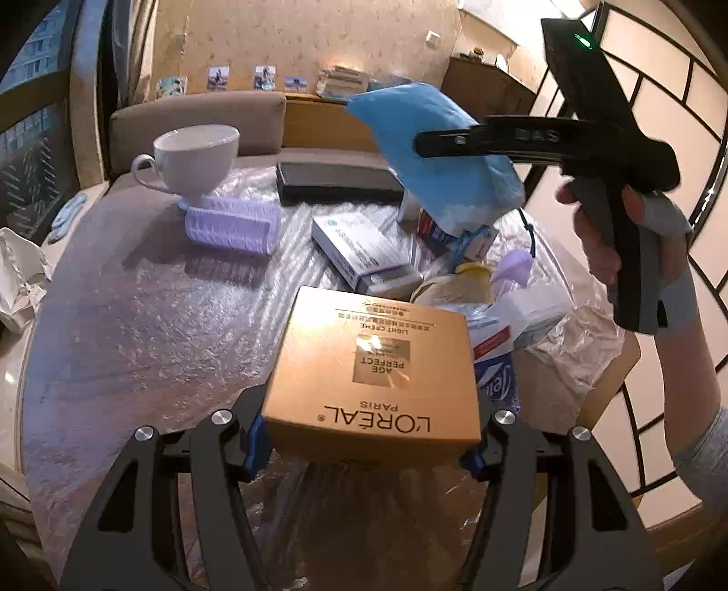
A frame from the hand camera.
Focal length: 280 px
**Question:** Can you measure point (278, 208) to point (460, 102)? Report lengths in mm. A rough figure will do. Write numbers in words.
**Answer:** One thousand eight hundred eighty-four millimetres.

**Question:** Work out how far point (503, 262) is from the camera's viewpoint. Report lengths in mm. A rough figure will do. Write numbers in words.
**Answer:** Two hundred twenty-two millimetres.

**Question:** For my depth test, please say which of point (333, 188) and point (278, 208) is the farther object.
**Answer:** Point (333, 188).

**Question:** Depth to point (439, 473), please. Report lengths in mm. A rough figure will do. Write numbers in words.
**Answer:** One hundred twenty-six millimetres.

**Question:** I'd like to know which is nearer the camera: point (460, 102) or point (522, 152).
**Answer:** Point (522, 152).

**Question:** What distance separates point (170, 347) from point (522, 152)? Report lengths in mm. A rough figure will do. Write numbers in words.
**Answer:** Two hundred thirty-three millimetres.

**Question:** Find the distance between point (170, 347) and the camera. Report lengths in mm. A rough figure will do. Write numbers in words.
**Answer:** One hundred thirty-seven millimetres.

